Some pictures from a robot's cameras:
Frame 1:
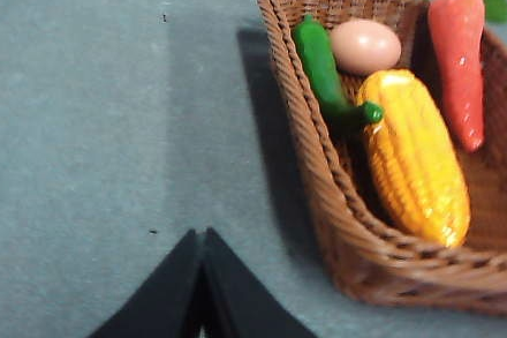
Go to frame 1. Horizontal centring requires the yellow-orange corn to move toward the left.
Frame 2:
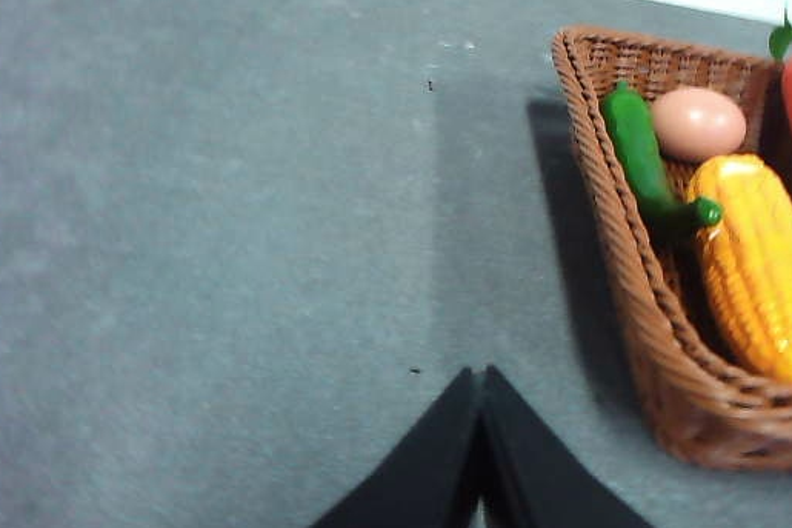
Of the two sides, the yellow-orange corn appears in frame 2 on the right.
